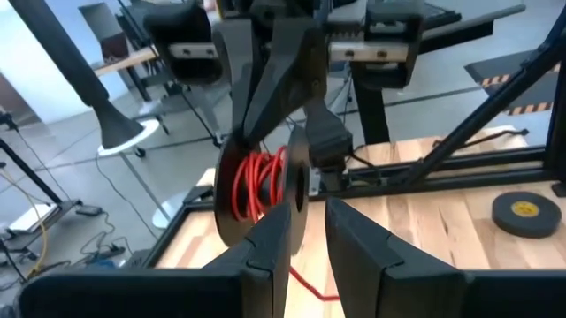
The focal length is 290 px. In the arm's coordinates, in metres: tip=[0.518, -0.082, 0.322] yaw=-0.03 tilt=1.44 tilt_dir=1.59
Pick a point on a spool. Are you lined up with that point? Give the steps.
Spool: pixel (256, 185)
Where the gripper would land if lowered vertically: below the picture
Offset right in the picture ≈ -0.024 m
Offset up in the picture ≈ 0.024 m
Picture right, in the arm's axes = (cos(yaw), sin(yaw)) = (cos(-0.03), sin(-0.03)) = (1.000, -0.030)
Picture up, in the arm's axes = (-sin(yaw), cos(yaw)) = (0.030, 1.000)
Move = offset right × picture right + offset up × picture up = -0.024 × (1.000, -0.030) + 0.024 × (0.030, 1.000) = (-0.023, 0.025) m
New position = tip + move = (0.518, -0.082) + (-0.023, 0.025) = (0.495, -0.057) m
Distance to move = √((-0.023)² + 0.025²) = 0.034 m
Lined up (within 0.02 m)? 0.034 ≥ 0.02, so no
